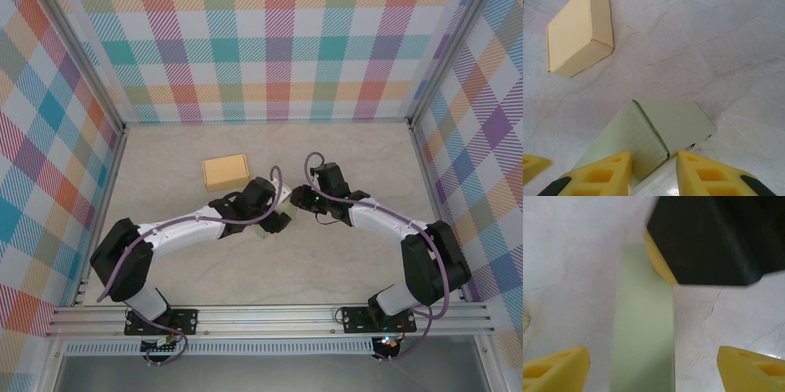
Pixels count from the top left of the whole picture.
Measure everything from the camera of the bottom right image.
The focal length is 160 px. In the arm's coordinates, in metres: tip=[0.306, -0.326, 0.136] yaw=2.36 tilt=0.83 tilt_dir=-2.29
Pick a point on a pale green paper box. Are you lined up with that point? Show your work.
Pale green paper box: at (641, 318)
Spot straight below the gripper: (653, 355)
Error right in the picture: about -0.008 m
Error up in the picture: about 0.023 m
Picture right, in the arm's axes = (cos(yaw), sin(yaw)) = (cos(2.36), sin(2.36)) = (-0.710, 0.704)
Picture up, in the arm's axes = (-sin(yaw), cos(yaw)) = (-0.704, -0.710)
Move = error right * picture right + error up * picture up = -0.008 * (-0.710, 0.704) + 0.023 * (-0.704, -0.710) = (-0.011, -0.022) m
Goal = tip + move = (0.306, -0.326) + (-0.011, -0.022) = (0.295, -0.348) m
Distance to move = sqrt((-0.011)^2 + (-0.022)^2) = 0.025 m
Lined up (within 0.02 m)? 0.025 >= 0.02, so no
